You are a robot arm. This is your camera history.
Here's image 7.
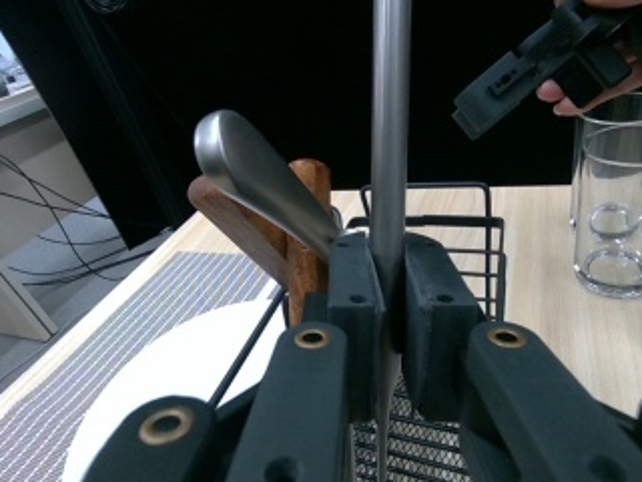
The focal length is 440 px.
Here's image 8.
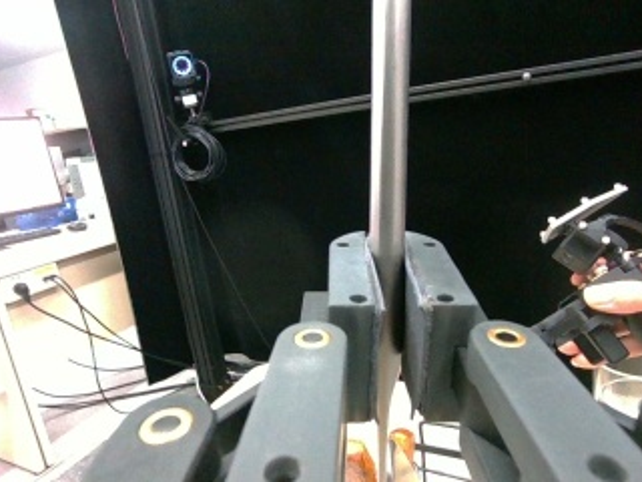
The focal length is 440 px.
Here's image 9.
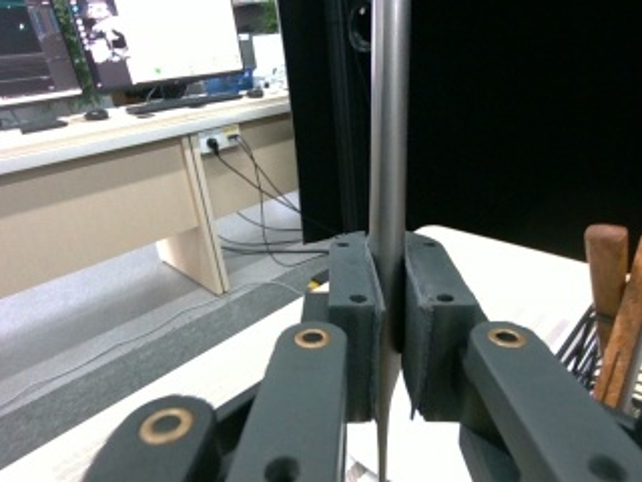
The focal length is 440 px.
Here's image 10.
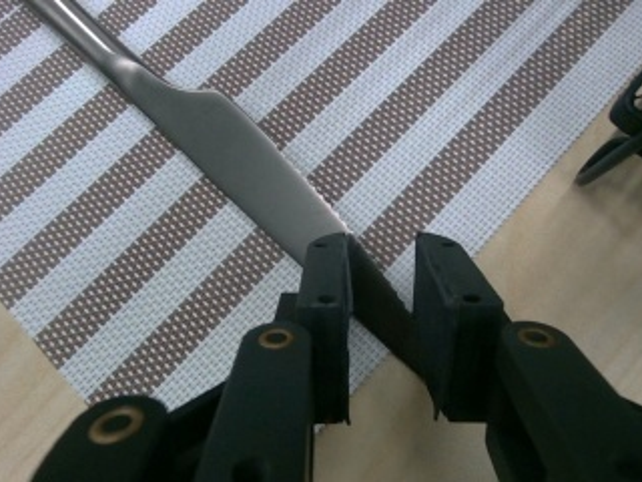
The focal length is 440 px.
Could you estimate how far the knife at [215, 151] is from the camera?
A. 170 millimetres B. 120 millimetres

B

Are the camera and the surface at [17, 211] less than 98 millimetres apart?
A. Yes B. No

B

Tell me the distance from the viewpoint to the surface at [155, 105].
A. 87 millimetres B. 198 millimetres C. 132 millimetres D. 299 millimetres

C

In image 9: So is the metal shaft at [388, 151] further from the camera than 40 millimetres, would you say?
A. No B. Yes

B

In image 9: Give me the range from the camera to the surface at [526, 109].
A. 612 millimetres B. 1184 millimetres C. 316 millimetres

B

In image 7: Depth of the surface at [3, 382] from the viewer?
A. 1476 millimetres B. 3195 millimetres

A

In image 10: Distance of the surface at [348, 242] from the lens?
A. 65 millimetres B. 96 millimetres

B

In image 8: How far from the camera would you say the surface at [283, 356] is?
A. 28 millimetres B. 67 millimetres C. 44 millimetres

B

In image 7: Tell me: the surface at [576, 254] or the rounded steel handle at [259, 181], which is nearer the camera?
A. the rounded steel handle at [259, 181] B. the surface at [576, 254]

A

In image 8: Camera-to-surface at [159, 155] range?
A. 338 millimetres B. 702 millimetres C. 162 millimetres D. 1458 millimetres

D

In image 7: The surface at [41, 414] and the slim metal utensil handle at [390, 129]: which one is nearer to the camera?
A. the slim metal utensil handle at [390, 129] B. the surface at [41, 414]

A

